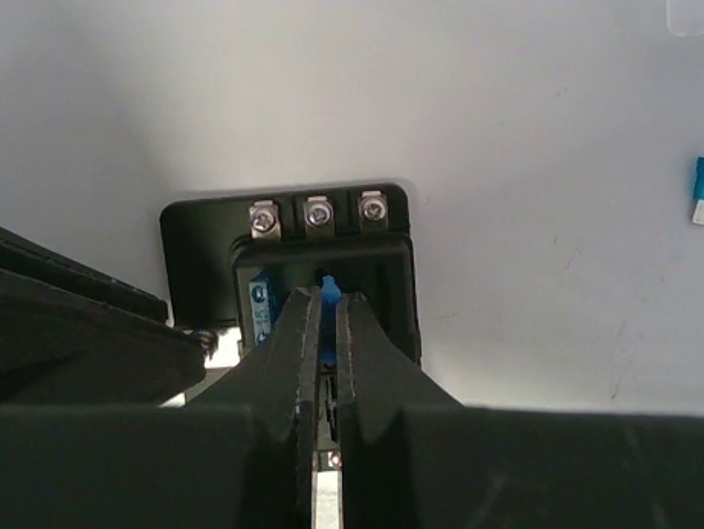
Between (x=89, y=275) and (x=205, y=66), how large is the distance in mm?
66

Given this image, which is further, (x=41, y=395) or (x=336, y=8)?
(x=336, y=8)

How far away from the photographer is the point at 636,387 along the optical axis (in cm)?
18.9

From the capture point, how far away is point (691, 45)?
16.5 centimetres

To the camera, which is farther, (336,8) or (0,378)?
(336,8)

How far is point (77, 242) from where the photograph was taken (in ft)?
0.580

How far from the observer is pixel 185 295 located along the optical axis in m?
0.179

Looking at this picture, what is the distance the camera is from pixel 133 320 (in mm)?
141

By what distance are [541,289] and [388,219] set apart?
5.1 cm

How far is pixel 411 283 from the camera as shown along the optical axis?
16.4cm

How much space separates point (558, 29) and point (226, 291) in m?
0.120

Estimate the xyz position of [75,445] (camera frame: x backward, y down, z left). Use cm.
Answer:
(-3.2, 1.0, 1.5)

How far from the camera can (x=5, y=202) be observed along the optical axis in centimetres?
17.4

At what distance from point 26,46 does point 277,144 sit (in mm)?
76

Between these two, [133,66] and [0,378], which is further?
[133,66]

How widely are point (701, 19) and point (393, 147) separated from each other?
92mm

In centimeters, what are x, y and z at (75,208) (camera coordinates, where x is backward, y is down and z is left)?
(-17.4, -1.7, 8.2)

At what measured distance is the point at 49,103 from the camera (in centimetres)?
16.8

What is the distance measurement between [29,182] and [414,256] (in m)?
0.116

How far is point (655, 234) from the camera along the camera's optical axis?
0.178m

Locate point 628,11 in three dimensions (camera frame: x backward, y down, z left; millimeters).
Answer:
(-163, -70, -77)
